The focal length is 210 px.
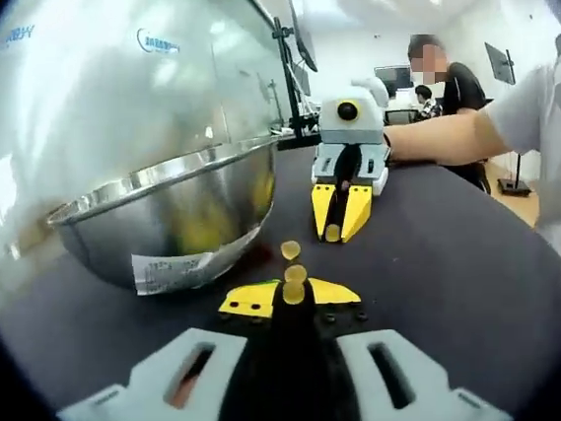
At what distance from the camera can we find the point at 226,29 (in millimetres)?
969

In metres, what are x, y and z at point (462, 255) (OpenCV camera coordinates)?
(0.139, 0.038, 0.111)

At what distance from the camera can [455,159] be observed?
281 mm

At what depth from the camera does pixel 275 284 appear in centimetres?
10.8

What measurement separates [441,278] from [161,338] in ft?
0.63

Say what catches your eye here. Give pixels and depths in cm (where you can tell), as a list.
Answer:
- yellow candy (333, 232): 17.9 cm
- sleeve (521, 114)
- counter (440, 252): 12.5 cm

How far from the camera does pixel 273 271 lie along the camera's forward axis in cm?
15.8

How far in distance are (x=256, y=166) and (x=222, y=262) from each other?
0.186 feet

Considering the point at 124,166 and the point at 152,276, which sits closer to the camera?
the point at 152,276

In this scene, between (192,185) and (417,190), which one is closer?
(192,185)

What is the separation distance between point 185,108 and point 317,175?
2.623 feet

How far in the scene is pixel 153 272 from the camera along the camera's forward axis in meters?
0.08

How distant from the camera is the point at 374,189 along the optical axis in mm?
197

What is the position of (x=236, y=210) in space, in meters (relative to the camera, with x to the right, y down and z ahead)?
(-0.022, 0.000, 0.101)

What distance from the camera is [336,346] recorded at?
0.06 meters

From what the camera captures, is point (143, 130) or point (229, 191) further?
point (143, 130)

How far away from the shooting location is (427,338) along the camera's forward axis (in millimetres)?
72

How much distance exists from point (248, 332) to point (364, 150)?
226 millimetres
